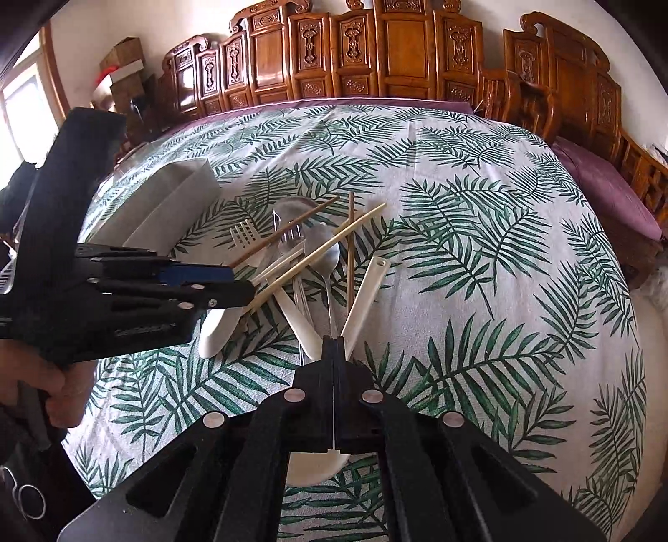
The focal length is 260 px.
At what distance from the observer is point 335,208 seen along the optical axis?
25.9 cm

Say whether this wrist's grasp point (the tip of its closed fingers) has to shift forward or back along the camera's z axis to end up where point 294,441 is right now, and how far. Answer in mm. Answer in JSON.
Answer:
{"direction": "back", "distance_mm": 63}

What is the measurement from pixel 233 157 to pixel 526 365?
1.625 ft

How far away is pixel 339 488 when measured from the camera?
113 millimetres

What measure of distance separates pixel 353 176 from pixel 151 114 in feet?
6.41

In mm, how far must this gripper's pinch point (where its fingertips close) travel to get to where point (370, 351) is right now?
44

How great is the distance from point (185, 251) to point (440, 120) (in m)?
0.50

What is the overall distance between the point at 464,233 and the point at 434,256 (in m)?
0.05

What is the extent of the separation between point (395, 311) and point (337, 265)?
0.06 m

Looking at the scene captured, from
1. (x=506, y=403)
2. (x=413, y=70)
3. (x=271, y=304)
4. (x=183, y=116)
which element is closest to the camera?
(x=506, y=403)

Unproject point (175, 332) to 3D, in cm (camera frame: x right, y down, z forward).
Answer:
(-6.7, 2.2, 9.4)

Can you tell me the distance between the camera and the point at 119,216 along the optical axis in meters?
0.26

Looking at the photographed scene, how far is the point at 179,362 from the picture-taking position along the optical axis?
0.568 feet

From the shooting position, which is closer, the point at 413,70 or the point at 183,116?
the point at 413,70

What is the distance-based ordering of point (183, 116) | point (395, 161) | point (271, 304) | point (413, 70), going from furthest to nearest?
point (183, 116)
point (413, 70)
point (395, 161)
point (271, 304)

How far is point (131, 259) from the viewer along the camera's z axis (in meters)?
0.13

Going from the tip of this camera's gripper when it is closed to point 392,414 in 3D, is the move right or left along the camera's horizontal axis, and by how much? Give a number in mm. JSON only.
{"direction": "right", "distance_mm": 17}

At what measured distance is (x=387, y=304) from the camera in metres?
0.18

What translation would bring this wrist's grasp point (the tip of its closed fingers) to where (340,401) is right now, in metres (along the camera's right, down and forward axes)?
(0.001, 0.005, -0.048)

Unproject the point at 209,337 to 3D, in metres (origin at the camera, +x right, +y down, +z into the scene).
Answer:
(-0.089, 0.040, 0.167)

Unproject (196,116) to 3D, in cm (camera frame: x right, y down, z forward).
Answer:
(-92.2, -111.8, 129.6)

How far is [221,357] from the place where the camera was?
0.567ft

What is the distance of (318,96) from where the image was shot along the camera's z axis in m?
1.04

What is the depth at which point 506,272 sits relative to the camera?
0.18 m

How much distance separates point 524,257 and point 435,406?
16.3cm

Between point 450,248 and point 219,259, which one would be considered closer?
point 450,248

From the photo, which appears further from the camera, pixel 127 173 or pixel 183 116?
pixel 183 116
